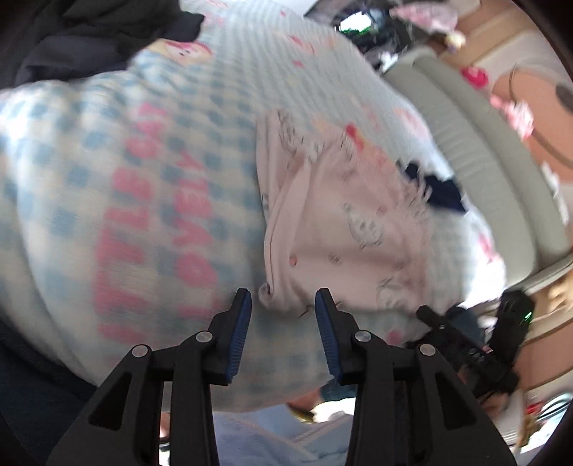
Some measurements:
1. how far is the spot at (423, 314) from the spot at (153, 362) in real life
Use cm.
26.6 cm.
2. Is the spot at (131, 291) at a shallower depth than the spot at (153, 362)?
No.
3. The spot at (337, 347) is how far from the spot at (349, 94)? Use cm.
65.1 cm.
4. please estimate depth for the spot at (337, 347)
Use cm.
7.4 cm.
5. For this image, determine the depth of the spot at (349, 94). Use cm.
51.2 cm.
